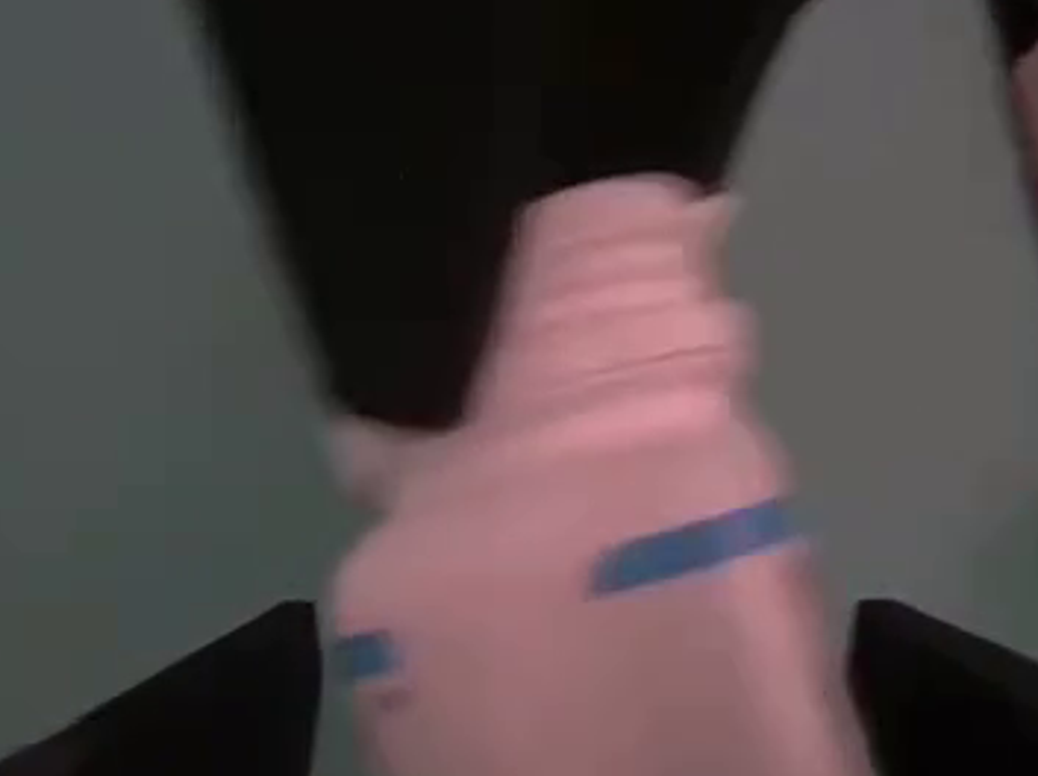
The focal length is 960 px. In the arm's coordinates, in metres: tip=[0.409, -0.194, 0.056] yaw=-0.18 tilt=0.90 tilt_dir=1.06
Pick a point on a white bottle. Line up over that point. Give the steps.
White bottle: at (583, 659)
Spot straight below the gripper: (454, 738)
Gap right in the image ~ -0.022 m (measured parallel to the ground, though from here the point appears right of the landing spot)
Gap up in the image ~ -0.016 m (measured parallel to the ground, though from here the point appears above the landing spot)
Image right, in the arm's axes = (cos(yaw), sin(yaw)) = (cos(-0.18), sin(-0.18)) = (0.984, -0.179)
Image up, in the arm's axes = (-sin(yaw), cos(yaw)) = (0.179, 0.984)
Move = gap right * image right + gap up * image up = -0.022 * (0.984, -0.179) + (-0.016) * (0.179, 0.984) = (-0.025, -0.012) m
Goal = tip + move = (0.409, -0.194) + (-0.025, -0.012) = (0.384, -0.206) m
Distance to move = sqrt((-0.025)**2 + (-0.012)**2) = 0.028 m
Already lined up (within 0.02 m)? 0.028 >= 0.02, so no
